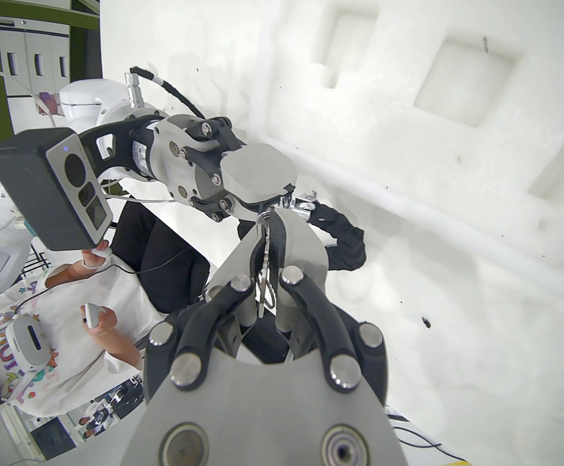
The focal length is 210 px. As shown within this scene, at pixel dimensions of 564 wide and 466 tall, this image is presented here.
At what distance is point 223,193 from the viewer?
0.543ft

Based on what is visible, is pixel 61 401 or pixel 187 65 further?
pixel 61 401

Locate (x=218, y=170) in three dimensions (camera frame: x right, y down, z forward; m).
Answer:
(-0.036, -0.037, 0.145)

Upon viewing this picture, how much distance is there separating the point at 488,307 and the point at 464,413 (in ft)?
0.62

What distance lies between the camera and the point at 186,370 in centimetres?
5.5

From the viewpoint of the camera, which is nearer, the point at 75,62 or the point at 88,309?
the point at 88,309

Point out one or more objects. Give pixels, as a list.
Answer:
- key (265, 265)

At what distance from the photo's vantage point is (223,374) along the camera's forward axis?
0.06 metres

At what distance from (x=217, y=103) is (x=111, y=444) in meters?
0.52

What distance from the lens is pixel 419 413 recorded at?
28.9cm

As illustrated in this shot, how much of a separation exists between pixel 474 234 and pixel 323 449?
7.40 inches

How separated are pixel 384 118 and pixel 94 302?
0.84 m

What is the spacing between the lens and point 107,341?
1.927 feet

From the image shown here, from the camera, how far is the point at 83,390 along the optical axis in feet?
1.88

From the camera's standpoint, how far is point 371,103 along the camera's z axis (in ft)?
0.53

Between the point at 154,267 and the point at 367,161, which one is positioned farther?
the point at 154,267

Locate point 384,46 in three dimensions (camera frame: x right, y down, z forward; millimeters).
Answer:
(83, -129, 142)

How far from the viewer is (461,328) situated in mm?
215
